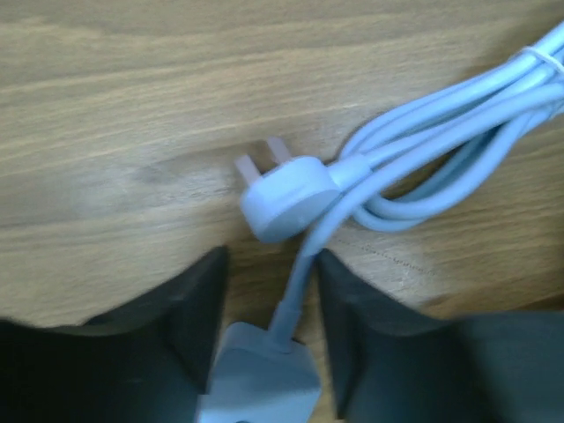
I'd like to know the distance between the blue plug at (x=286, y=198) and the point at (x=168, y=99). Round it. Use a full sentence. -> The point at (x=168, y=99) lies at a distance from the blue plug at (x=286, y=198) of about 0.07 m.
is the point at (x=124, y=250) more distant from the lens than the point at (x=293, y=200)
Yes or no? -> yes
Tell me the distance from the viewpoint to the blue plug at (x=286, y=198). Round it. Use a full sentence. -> The blue plug at (x=286, y=198) appears at a camera distance of 0.12 m.
